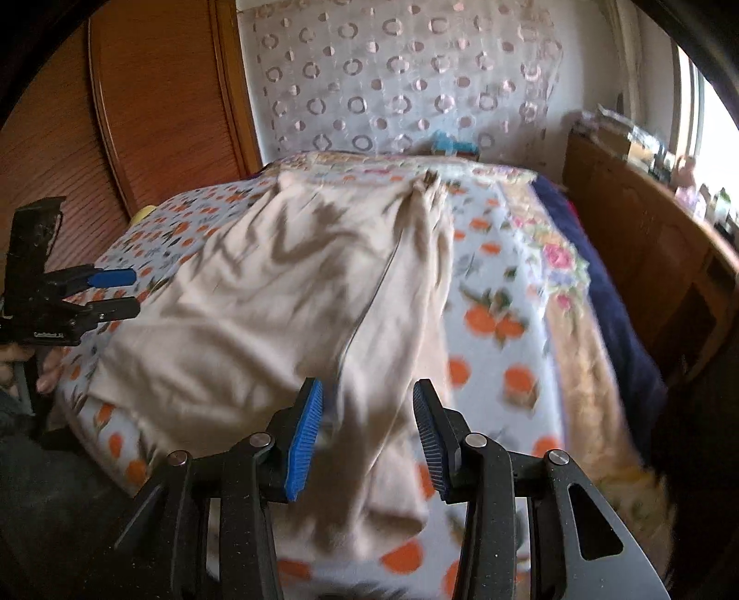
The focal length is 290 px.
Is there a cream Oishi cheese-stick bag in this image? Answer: no
How far does point [232, 398] lie from the point of view of this shot? [centimetres] Answer: 13.8 cm
Between the floral quilt seen at [559, 259] and point [228, 221], which is at greater depth? Answer: the floral quilt seen at [559, 259]
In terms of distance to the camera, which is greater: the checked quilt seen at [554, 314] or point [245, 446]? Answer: not in the image
